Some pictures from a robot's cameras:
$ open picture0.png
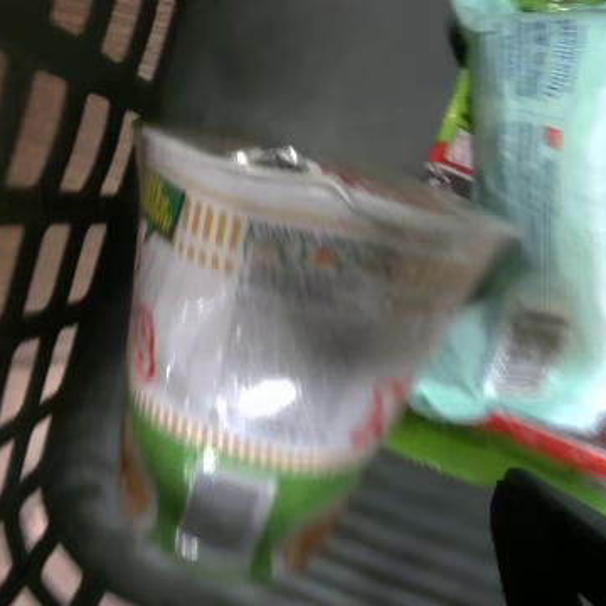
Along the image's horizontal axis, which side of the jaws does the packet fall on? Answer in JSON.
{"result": "right"}
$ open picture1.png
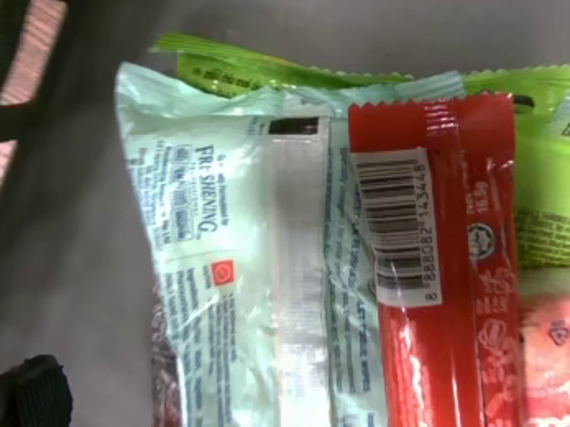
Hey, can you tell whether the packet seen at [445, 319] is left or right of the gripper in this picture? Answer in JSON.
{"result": "right"}
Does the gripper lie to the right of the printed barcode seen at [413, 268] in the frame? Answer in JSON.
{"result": false}
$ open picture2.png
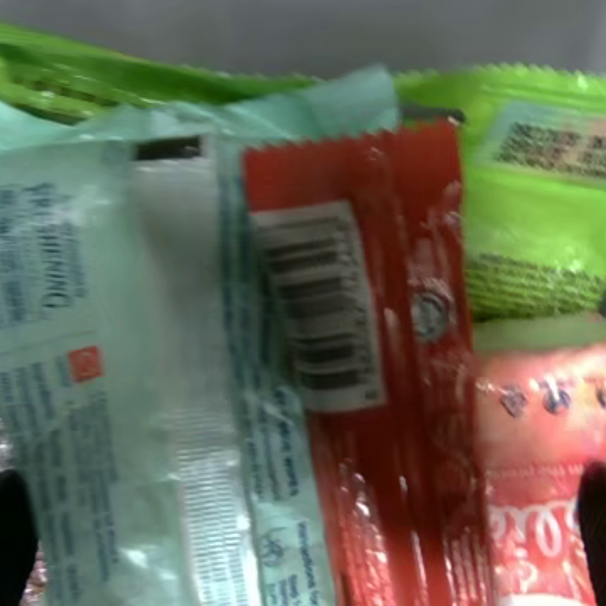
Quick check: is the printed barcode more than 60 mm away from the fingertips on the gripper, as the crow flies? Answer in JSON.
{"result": false}
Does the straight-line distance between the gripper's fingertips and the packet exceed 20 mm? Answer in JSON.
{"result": true}
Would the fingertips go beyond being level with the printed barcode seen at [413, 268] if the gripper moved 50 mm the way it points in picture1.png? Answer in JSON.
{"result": true}
